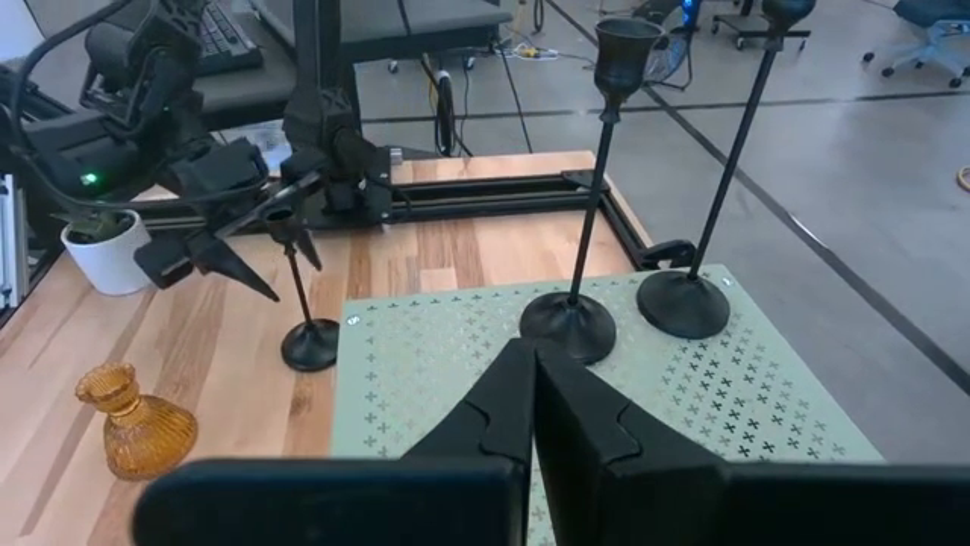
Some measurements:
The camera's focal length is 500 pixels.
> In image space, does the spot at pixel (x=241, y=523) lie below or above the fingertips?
below
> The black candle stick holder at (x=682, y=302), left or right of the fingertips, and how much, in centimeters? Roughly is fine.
13 centimeters right
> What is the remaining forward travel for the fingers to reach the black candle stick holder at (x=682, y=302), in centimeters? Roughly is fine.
23 centimeters
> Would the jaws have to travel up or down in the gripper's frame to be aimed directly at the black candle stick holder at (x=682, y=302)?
down
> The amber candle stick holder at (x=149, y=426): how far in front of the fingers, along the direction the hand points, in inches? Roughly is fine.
9 inches
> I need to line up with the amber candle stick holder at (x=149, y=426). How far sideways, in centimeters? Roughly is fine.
29 centimeters left
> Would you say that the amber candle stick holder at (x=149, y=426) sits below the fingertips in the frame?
yes
